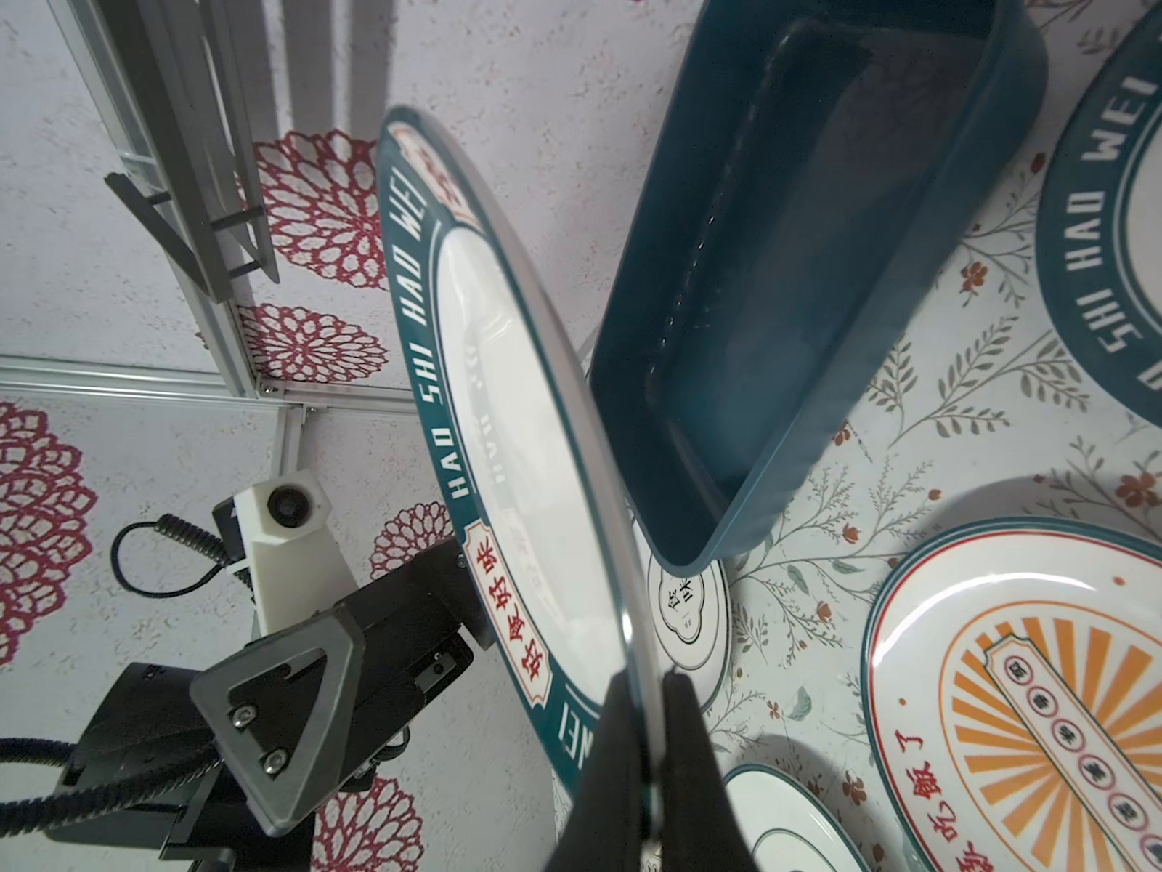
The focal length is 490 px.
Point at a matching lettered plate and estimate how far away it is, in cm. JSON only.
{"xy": [1110, 719], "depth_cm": 19.2}
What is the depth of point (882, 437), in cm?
28.8
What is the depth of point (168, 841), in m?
0.245
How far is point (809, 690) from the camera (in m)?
0.325
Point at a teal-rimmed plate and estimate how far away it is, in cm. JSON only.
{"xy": [515, 437], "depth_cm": 16.9}
